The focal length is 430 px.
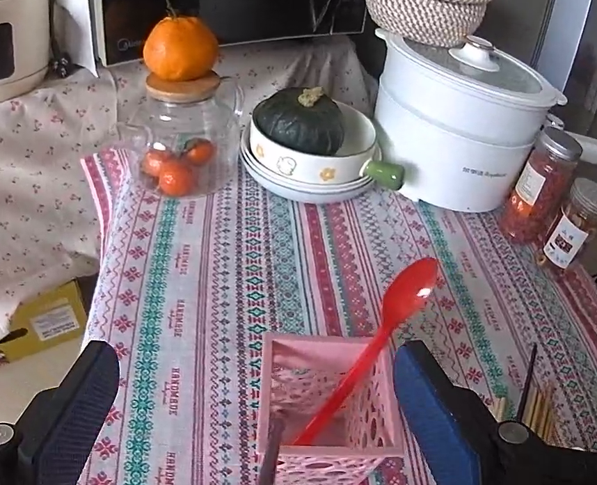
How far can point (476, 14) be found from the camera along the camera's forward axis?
45.4cm

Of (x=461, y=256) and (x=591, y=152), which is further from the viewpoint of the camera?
(x=591, y=152)

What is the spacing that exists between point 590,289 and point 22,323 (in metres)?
0.839

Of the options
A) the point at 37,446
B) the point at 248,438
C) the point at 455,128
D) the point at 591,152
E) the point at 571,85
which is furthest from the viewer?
the point at 571,85

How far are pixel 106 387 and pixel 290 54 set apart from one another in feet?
2.274

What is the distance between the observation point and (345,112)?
54.4cm

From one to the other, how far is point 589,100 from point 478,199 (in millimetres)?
608

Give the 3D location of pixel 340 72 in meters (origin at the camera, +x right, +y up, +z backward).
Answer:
(0.086, 0.328, -0.783)

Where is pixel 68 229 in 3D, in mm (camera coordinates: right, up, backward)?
(-370, 20, -619)

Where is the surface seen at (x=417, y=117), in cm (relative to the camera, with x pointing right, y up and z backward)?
(14.2, 14.6, -47.6)

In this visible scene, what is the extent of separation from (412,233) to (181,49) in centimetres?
33.6

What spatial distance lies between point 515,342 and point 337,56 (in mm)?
596

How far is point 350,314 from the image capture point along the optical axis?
402 mm

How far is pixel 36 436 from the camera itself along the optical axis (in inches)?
2.63

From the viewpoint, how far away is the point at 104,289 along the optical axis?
0.376 metres

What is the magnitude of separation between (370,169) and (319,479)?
1.124ft

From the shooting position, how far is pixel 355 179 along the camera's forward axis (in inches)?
19.44

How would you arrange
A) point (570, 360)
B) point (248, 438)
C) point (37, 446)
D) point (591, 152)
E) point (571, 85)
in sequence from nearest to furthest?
point (37, 446) → point (248, 438) → point (570, 360) → point (591, 152) → point (571, 85)

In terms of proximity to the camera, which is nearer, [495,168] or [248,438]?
[248,438]

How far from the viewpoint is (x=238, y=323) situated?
0.373 meters

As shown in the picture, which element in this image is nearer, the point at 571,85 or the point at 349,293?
the point at 349,293

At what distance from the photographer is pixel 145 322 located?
35.8 cm

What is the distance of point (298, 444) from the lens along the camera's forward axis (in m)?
0.261
